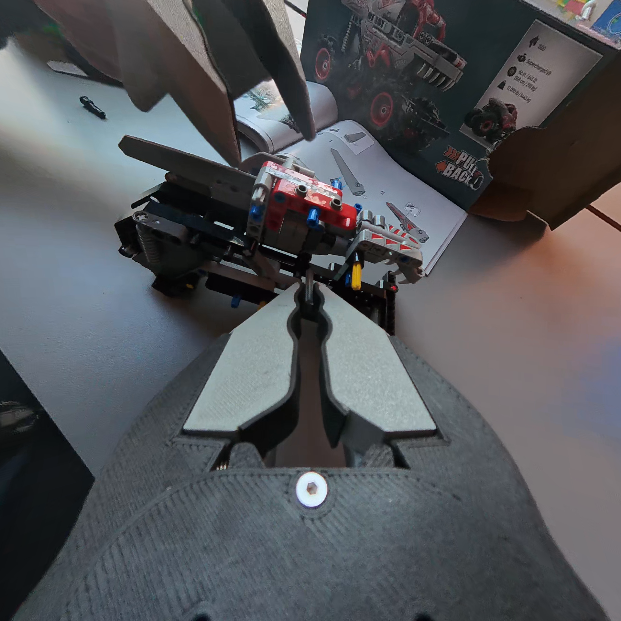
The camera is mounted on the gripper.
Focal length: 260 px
depth of pixel column 25, row 114
Reply in plain English.
Answer: Roughly 217 millimeters from the viewpoint.
Which of pixel column 232, row 234 and pixel column 222, row 282 is the camera farther from? Reply in plain English.
Answer: The more distant is pixel column 222, row 282.
Depth reading at pixel column 275, row 62? Reply in plain English.
Answer: Its depth is about 135 millimeters.
